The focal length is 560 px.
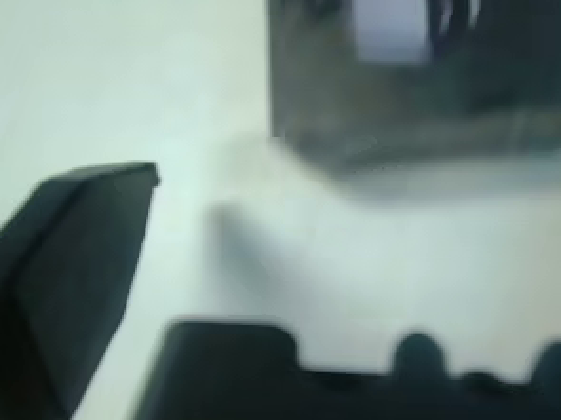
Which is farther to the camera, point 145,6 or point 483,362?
point 145,6

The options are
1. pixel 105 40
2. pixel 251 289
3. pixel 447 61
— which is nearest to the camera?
pixel 447 61

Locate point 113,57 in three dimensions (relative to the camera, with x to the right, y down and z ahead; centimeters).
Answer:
(-3.4, -3.2, 12.7)

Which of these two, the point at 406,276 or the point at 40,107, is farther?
the point at 40,107

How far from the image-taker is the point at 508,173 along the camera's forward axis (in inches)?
3.76

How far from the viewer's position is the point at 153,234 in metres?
0.116

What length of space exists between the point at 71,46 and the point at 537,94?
0.098m

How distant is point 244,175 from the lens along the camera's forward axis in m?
0.112

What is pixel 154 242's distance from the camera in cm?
11.5

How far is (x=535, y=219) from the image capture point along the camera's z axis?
9.2 centimetres

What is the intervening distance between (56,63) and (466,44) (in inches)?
3.50

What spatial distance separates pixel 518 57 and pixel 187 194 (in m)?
0.066

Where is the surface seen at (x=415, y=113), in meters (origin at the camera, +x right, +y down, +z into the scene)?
(0.021, -0.015, 0.086)

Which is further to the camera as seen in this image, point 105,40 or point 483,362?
point 105,40

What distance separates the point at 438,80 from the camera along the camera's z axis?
0.086 metres

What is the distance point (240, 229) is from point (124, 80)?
1.64 inches

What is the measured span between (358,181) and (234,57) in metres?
0.037

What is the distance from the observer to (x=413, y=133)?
0.291 ft

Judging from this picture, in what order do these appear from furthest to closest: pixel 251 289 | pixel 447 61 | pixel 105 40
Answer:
pixel 105 40 → pixel 251 289 → pixel 447 61

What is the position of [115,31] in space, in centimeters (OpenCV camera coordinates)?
(-3.4, -3.8, 12.8)

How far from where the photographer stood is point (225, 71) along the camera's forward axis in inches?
4.63

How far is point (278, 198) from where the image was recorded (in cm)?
10.9
